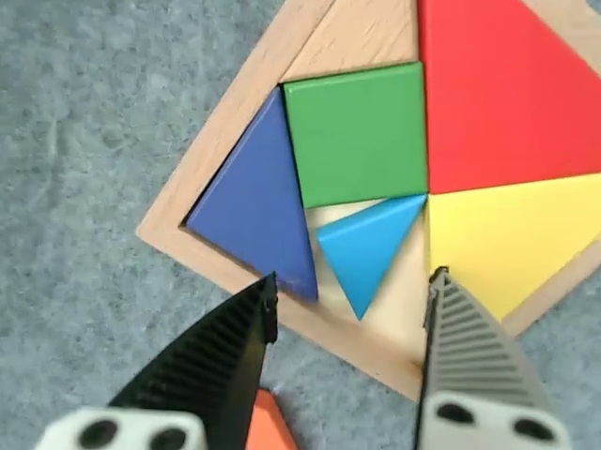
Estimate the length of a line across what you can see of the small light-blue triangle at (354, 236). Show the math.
True span ~ 2.3 cm
Endpoints: (329, 222), (394, 258)
Span in pixels = sqrt((394 - 329)**2 + (258 - 222)**2) = 74 px
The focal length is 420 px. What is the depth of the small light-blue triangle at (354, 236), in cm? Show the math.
Distance from the camera = focal length * true span / span in pixels = 420 * 2.3 / 74 = 13.1 cm
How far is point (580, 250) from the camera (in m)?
0.13
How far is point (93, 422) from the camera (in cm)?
7.2
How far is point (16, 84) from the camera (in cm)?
11.9
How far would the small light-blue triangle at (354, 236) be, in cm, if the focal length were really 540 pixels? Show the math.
Distance from the camera = focal length * true span / span in pixels = 540 * 2.3 / 74 = 16.8 cm
